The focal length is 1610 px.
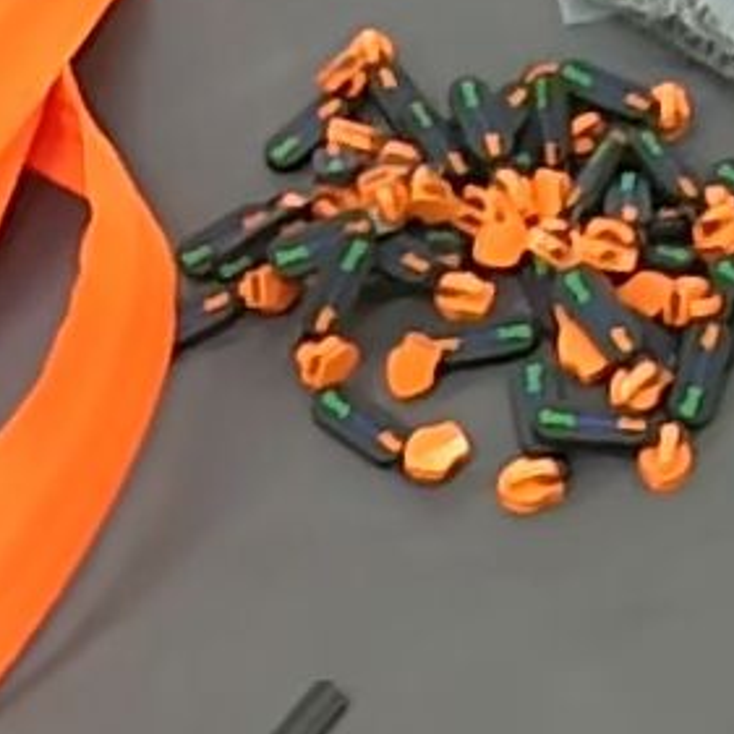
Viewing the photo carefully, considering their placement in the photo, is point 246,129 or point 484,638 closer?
point 484,638

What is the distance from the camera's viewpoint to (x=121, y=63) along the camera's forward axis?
43.2 cm

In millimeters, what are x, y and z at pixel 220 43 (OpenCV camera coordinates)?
(-40, -88, 434)

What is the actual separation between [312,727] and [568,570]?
6.3cm

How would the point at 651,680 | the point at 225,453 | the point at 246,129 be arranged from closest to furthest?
the point at 651,680
the point at 225,453
the point at 246,129

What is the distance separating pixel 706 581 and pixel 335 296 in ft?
0.34

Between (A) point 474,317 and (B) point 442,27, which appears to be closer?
(A) point 474,317

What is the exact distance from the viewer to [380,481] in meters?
0.36

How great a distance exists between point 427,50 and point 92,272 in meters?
0.12

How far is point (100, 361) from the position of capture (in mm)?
348

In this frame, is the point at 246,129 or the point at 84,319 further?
the point at 246,129

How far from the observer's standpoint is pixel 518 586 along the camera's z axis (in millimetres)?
342

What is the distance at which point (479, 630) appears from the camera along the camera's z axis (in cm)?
33.8

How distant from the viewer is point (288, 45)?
43.1 cm

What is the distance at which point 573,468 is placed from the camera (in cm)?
35.3

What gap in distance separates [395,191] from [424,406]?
51mm

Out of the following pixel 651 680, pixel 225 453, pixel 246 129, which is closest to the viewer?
pixel 651 680

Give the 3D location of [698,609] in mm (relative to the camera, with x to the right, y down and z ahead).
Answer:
(69, 51, 337)

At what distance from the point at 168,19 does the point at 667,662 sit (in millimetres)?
222

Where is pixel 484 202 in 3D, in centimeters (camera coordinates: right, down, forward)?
(2.8, -3.9, 38.3)

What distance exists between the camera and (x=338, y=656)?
33.7 centimetres

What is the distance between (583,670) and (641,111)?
0.467ft

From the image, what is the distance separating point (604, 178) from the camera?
37.8 cm
